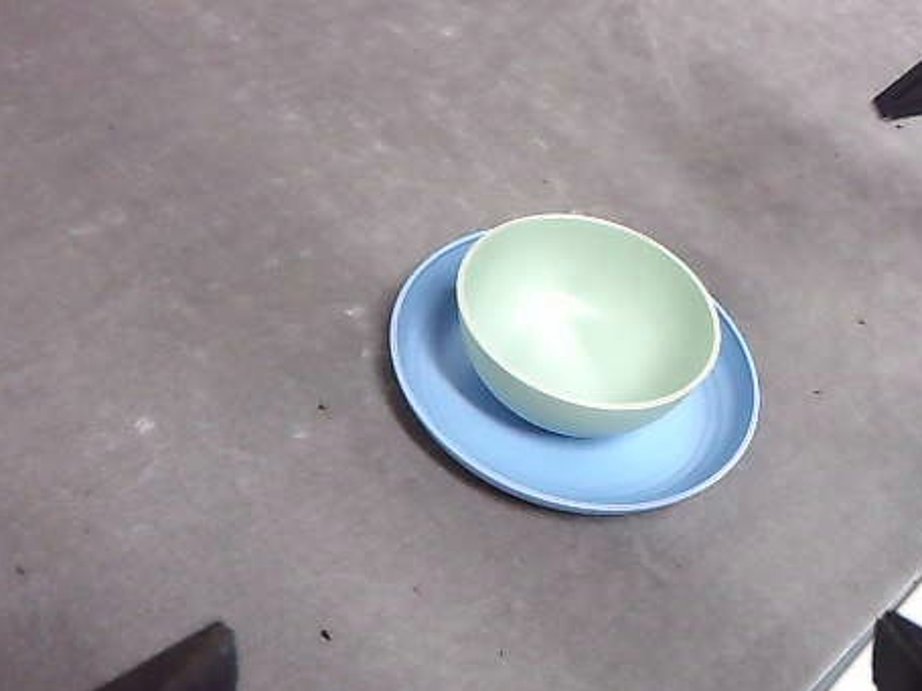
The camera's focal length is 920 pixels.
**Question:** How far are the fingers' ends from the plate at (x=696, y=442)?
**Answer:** About 14.5 in from the plate at (x=696, y=442).

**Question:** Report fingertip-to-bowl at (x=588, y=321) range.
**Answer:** The fingertips are 15.9 in from the bowl at (x=588, y=321).

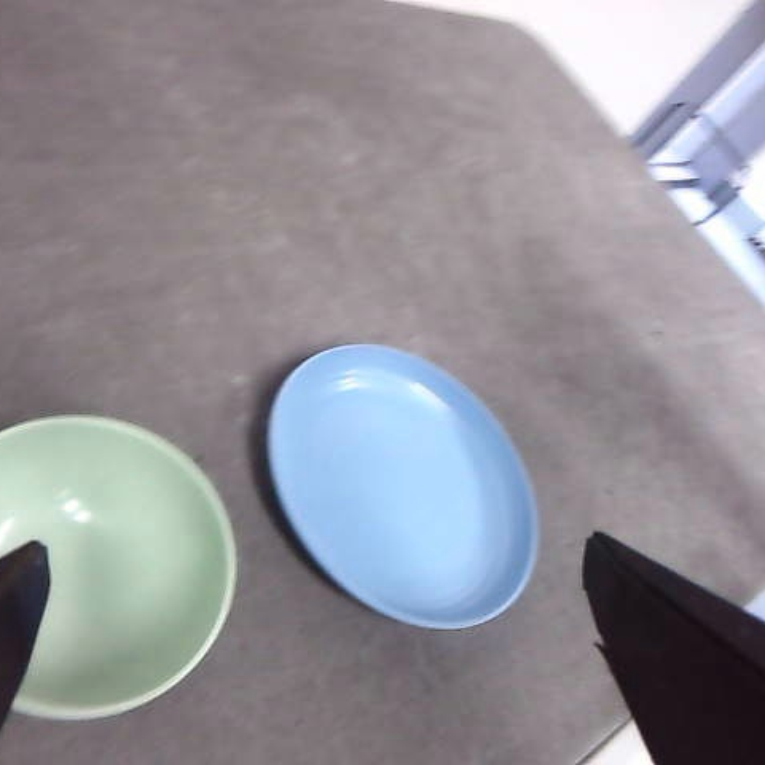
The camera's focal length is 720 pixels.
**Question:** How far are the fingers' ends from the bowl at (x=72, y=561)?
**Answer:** About 11.0 in from the bowl.

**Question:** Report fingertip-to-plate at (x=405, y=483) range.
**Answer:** The fingertips are 14.7 in from the plate.

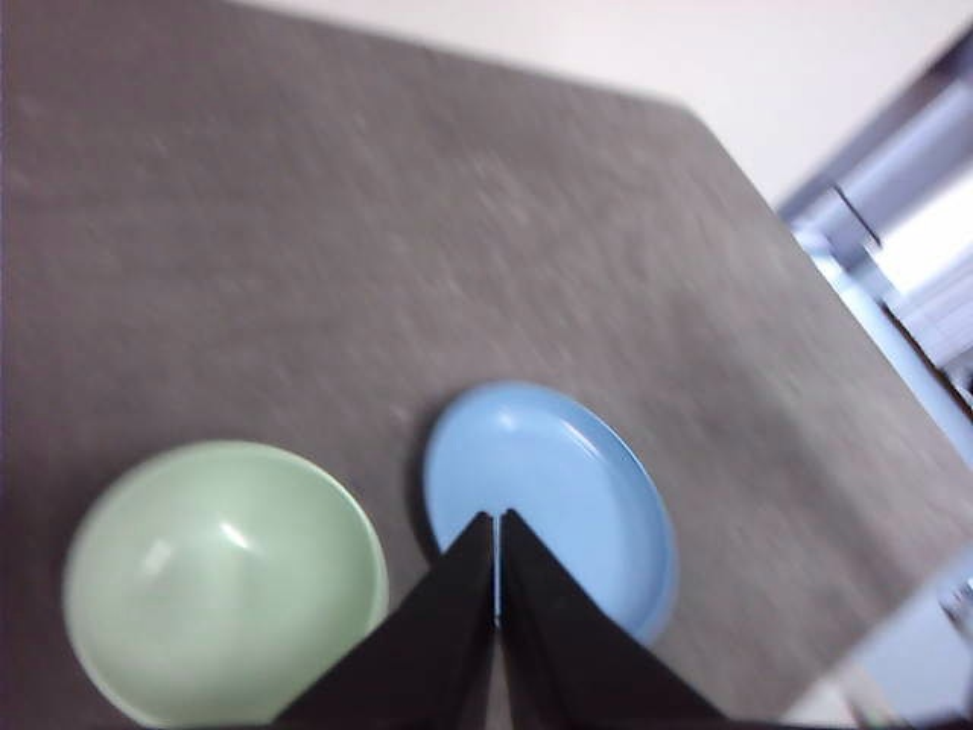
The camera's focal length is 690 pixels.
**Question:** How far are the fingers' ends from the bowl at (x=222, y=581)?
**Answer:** About 11.4 in from the bowl at (x=222, y=581).

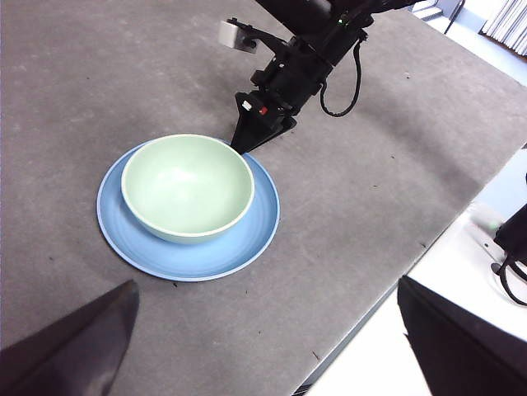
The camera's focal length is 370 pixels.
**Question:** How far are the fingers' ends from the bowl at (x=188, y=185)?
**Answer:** About 13.8 in from the bowl at (x=188, y=185).

